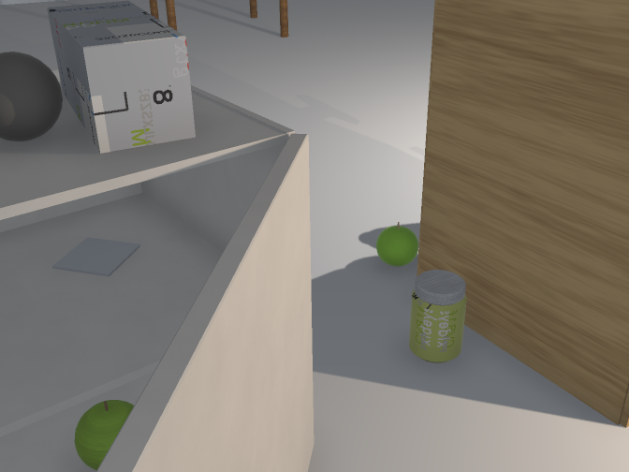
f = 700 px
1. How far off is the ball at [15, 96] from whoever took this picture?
19.7 inches, roughly.
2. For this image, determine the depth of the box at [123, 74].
It's 19.6 inches away.
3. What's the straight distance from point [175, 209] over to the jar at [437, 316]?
I'd say 12.4 inches.
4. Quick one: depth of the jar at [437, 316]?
30.7 inches, roughly.
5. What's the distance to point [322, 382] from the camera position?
Point [322, 382] sits about 31.0 inches away.
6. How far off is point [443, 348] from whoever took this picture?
About 31.5 inches.
